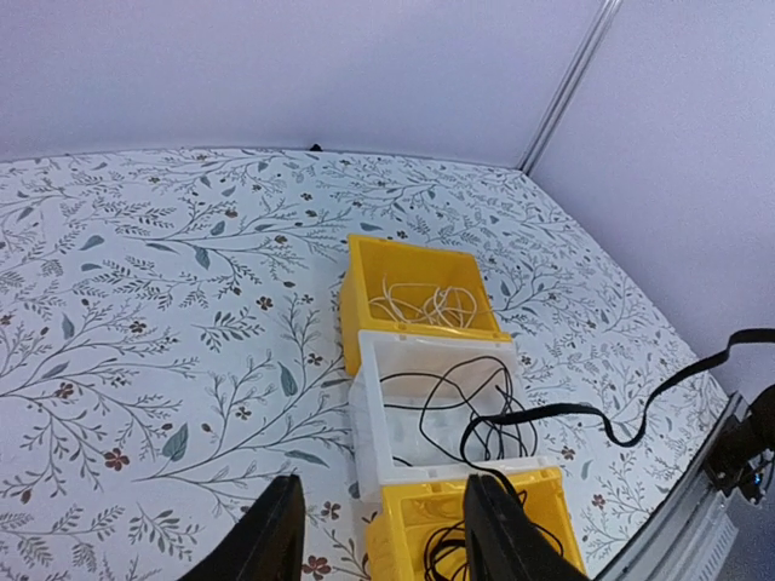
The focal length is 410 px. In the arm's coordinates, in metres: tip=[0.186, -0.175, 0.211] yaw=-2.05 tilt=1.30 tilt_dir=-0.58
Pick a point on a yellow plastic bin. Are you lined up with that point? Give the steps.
Yellow plastic bin: pixel (378, 260)
Going straight down, the gripper lands at: (277, 576)
Offset right in the picture: about 0.047 m
Offset up in the picture: about 0.283 m
Picture right, in the arm's axes = (cos(yaw), sin(yaw)) = (cos(-2.05), sin(-2.05)) = (-0.461, -0.887)
Picture up, in the arm's axes = (-sin(yaw), cos(yaw)) = (0.887, -0.461)
Move = offset right * picture right + offset up * picture up = 0.047 * (-0.461, -0.887) + 0.283 * (0.887, -0.461) = (0.229, -0.172) m
Goal = tip + move = (0.186, -0.175) + (0.229, -0.172) = (0.415, -0.347) m
Distance to move = sqrt(0.229^2 + (-0.172)^2) = 0.286 m
Lined up (within 0.02 m)? 0.286 >= 0.02, so no
